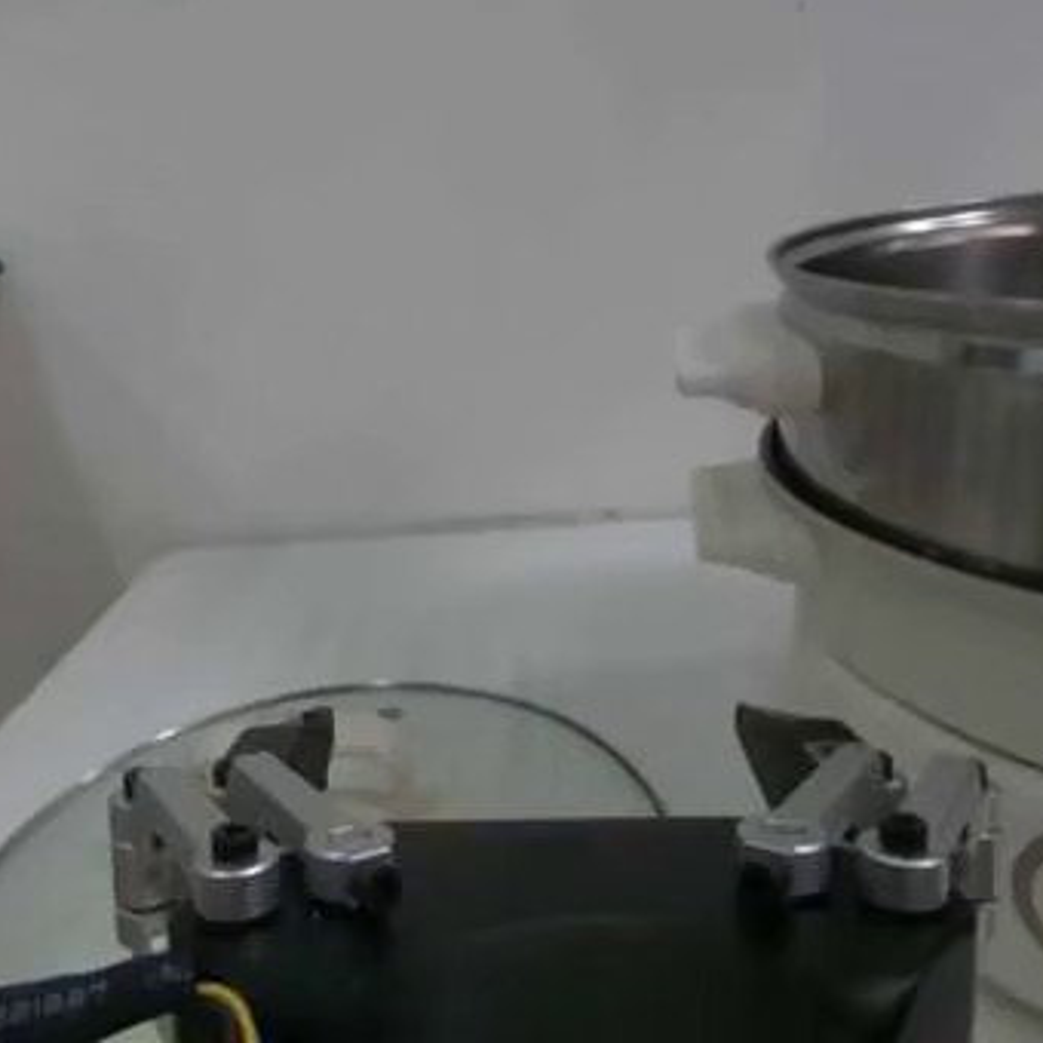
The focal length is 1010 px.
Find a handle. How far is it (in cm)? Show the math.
Pixel: (753, 363)
Opposite edges: (679, 360), (820, 360)
Size in the image = 820 − 679 = 141 px
Real size ≈ 4.5 cm
Distance = focal length × real size / size in the image = 1010 × 4.5 / 141 = 32.2 cm
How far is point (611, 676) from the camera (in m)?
0.518
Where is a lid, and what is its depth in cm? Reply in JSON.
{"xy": [446, 750], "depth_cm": 46.0}
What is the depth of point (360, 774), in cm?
38.5
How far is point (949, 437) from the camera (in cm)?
26.3
